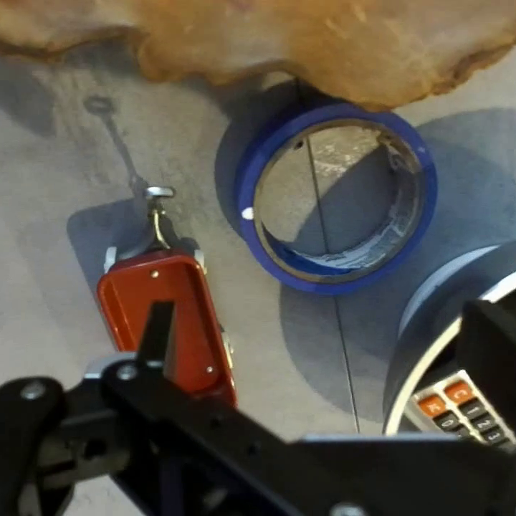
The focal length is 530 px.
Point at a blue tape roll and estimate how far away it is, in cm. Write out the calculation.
Location: (328, 274)
Edges: (237, 177), (430, 220)
Size in the image = √((430 - 237)² + (220 - 177)²) = 198 px
Physical size ≈ 9.7 cm
Depth = focal length × physical size / size in the image = 530 × 9.7 / 198 = 26.0 cm
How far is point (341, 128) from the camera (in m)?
0.258
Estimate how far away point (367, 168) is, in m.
0.268
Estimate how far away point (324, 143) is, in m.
0.261
